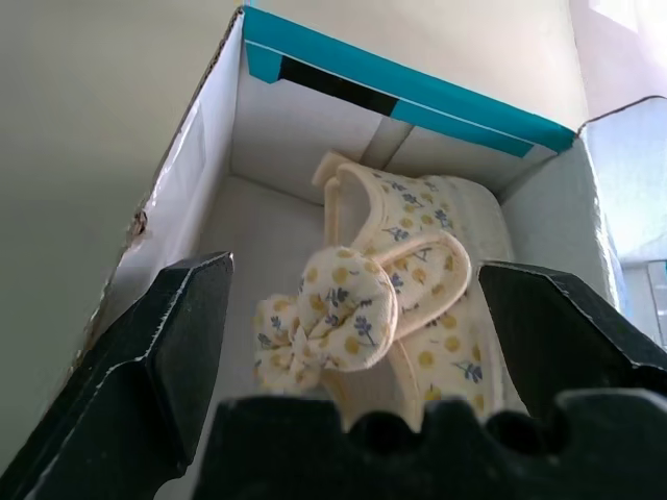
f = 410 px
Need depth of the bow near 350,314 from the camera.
The depth of the bow near 350,314 is 12.3 cm.
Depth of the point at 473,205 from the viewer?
Relative to the camera, the point at 473,205 sits at a depth of 18.0 cm.
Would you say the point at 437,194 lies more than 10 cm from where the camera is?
yes
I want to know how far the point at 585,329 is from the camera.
Measured from the camera, the point at 585,329 is 6.4 cm away.
